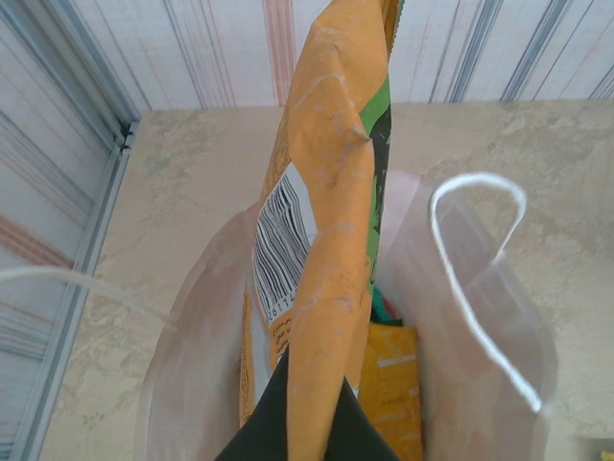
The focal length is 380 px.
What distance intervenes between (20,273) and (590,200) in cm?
72.8

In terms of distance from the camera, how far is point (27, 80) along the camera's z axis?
45.8cm

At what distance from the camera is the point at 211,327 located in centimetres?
26.2

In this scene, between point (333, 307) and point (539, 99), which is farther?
point (539, 99)

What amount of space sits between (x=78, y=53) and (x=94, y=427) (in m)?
0.475

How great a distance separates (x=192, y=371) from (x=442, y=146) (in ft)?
1.548

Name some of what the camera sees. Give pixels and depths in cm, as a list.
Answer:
- white paper bag (480,317): 22.7 cm
- yellow packet (389,384): 29.2 cm
- orange packet (326,222): 9.1 cm

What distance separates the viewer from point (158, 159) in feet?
1.869

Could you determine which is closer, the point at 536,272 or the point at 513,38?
the point at 536,272

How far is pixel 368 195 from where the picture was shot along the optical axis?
0.090 meters

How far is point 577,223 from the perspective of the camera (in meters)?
0.482

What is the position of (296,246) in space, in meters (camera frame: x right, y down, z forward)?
(-0.002, 0.006, 0.119)

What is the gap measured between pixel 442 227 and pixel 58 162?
1.697 feet

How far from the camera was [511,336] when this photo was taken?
0.198 meters

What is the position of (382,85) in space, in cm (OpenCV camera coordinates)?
(2.4, -4.3, 11.3)

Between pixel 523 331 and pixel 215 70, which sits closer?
pixel 523 331

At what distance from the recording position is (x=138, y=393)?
410 millimetres

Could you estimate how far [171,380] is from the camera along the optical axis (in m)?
0.208
